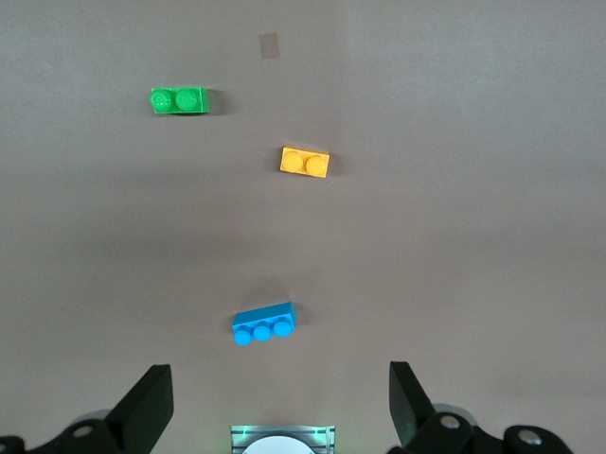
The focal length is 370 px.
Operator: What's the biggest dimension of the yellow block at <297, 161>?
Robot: About 6.0 cm.
